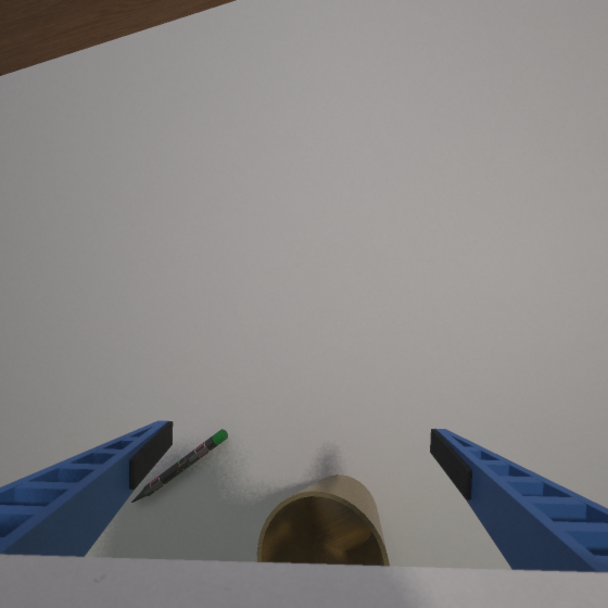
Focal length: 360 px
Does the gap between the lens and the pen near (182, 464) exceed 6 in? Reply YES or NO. YES
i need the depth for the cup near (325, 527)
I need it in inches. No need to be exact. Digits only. 12
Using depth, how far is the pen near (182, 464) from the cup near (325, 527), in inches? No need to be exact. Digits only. 5
